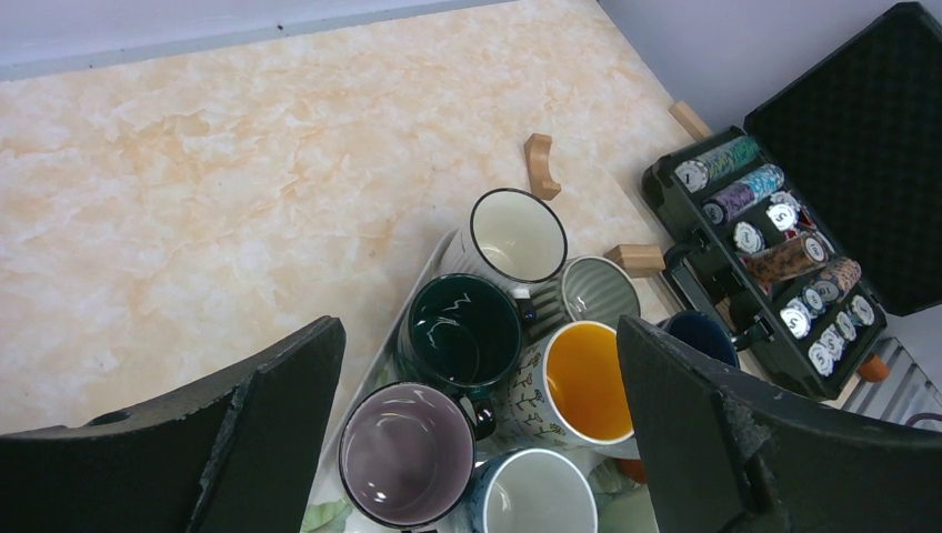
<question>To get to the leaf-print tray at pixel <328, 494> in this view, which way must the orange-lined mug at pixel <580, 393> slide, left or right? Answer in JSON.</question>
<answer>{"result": "left"}</answer>
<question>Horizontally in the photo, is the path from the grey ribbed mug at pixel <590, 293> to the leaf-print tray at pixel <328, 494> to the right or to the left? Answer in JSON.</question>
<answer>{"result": "left"}</answer>
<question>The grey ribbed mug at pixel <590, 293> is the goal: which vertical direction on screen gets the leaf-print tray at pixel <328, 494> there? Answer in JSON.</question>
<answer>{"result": "up"}</answer>
